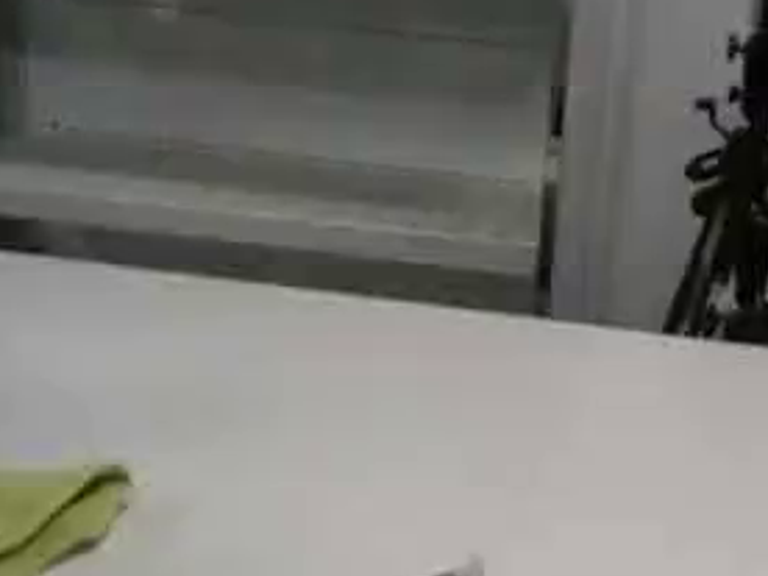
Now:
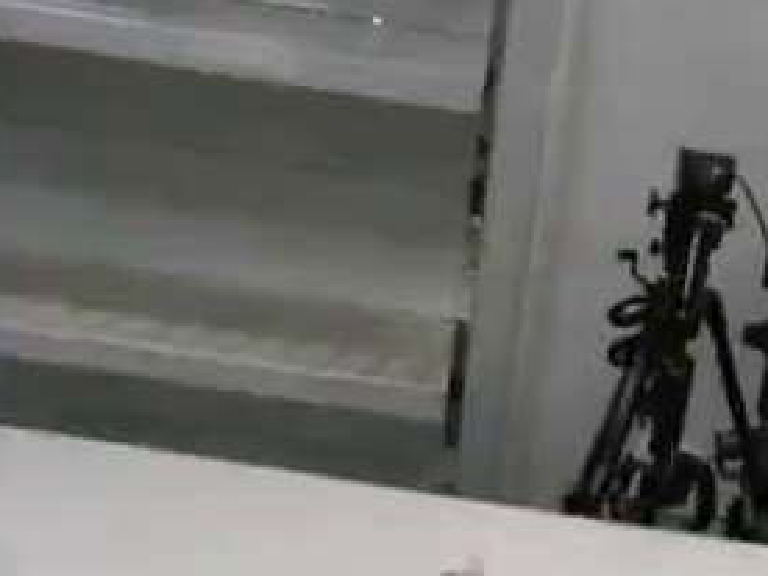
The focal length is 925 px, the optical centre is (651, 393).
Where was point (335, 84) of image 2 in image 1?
out of view
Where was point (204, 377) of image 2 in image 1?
[300, 241]
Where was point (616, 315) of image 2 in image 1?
[695, 170]
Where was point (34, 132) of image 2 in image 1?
[109, 9]
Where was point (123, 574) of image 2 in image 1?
[282, 388]
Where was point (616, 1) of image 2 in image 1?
out of view
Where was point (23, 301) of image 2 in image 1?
[120, 177]
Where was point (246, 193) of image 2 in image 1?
[319, 62]
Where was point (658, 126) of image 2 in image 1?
out of view
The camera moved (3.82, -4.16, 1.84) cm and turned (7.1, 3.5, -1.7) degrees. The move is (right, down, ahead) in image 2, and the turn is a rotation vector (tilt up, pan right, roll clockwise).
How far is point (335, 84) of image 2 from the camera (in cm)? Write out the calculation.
In image 1: out of view, so can't triangulate
Depth ≈ 102.7 cm
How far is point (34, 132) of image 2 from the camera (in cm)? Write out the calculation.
In image 1: (109, 9)
Lens distortion: too large to triangulate
Depth ≈ 137.3 cm
